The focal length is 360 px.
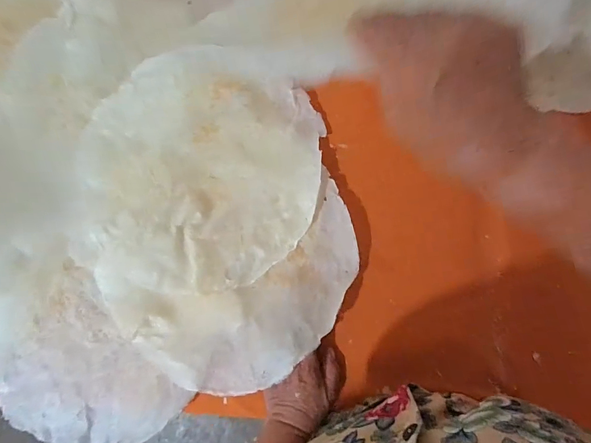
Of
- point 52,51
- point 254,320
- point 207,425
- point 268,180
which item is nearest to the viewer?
point 254,320

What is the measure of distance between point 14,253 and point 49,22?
15.03 inches

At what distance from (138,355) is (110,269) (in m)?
0.124

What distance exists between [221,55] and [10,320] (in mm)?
483

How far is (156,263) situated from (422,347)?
1.206 ft

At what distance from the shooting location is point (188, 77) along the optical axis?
0.517m

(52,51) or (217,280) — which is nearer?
(217,280)

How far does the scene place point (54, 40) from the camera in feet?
1.910

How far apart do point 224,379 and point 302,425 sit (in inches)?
4.40

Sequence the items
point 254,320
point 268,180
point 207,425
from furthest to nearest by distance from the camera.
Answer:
point 207,425
point 268,180
point 254,320

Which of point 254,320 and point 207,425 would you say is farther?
point 207,425

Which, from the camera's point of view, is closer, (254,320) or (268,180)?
(254,320)

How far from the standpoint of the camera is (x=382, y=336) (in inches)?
18.49

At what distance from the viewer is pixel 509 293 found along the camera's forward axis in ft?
1.490

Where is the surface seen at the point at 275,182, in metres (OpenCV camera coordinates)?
(-0.029, -0.055, 0.506)

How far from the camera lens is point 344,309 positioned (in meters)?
0.479

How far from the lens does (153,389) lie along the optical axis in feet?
1.518

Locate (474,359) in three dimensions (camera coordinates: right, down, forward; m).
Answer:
(0.218, 0.169, 0.452)

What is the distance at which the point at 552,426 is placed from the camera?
0.242m

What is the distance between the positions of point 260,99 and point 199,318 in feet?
1.033

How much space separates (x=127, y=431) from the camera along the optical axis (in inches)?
17.88

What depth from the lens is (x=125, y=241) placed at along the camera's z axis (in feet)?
1.616

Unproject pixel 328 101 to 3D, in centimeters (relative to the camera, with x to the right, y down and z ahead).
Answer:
(4.4, -16.4, 49.3)
